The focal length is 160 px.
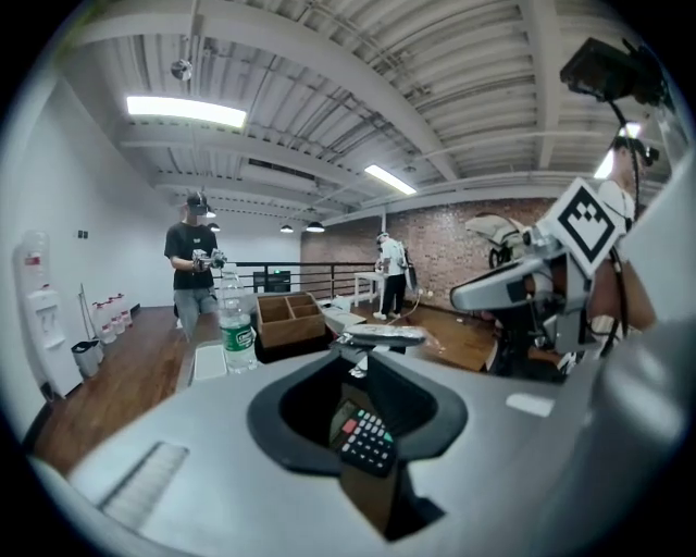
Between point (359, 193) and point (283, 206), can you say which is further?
point (283, 206)

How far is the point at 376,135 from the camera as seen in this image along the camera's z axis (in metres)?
1.981

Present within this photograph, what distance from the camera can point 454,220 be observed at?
2.942 m

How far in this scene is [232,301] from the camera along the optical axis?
1.205 feet

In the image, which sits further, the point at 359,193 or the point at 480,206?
the point at 359,193

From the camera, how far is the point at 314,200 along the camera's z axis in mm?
4596

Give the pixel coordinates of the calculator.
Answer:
[368, 437]

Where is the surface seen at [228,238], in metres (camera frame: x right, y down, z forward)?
(-4.063, -1.182, 4.826)

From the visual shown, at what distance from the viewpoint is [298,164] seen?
246.2cm

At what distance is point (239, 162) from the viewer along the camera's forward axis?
99.96 inches

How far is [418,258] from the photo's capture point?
3602 millimetres

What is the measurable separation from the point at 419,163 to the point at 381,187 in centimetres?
122.9

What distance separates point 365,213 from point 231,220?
4.523 meters

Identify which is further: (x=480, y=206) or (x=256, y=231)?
(x=256, y=231)

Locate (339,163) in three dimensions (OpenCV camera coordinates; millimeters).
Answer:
(-153, -2160, 2867)

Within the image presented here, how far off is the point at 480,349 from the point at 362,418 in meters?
2.416

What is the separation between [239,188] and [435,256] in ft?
15.877

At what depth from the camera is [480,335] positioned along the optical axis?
2.111m
